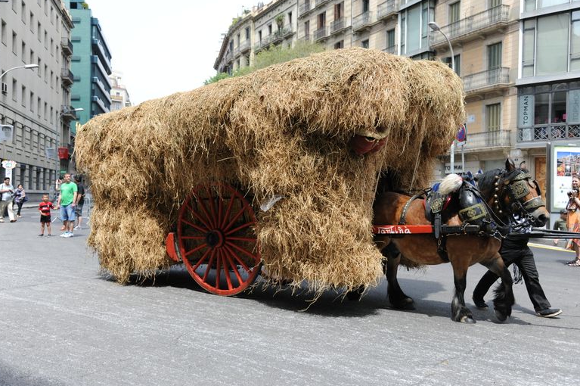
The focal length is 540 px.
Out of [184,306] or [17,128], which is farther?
[17,128]

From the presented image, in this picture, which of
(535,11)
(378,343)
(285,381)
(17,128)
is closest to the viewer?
(285,381)

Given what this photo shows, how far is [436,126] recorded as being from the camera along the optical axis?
20.1 ft

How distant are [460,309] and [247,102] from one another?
317 centimetres

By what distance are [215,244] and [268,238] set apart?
1.37m

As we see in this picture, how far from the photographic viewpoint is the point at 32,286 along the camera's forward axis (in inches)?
286

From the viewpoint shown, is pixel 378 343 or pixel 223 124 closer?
pixel 378 343

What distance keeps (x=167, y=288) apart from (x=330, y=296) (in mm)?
2287

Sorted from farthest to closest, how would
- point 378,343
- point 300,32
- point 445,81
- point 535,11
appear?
point 300,32
point 535,11
point 445,81
point 378,343

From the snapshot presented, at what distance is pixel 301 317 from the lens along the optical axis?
5.84m

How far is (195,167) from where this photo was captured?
22.1 feet

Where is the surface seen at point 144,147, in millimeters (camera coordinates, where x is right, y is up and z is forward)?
(-1926, 604, 7113)

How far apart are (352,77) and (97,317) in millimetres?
3590

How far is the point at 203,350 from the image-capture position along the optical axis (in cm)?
453

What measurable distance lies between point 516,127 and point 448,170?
4.43 metres

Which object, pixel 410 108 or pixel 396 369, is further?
pixel 410 108

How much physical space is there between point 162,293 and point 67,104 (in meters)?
57.4

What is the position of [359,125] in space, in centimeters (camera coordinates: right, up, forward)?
(69, 67, 532)

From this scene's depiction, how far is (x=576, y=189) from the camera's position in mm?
10949

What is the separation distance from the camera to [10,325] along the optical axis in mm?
5205

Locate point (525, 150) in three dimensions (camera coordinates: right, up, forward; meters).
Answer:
(12.55, 2.27, 28.63)

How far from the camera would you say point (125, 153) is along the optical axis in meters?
7.39

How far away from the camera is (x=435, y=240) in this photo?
5.88 meters
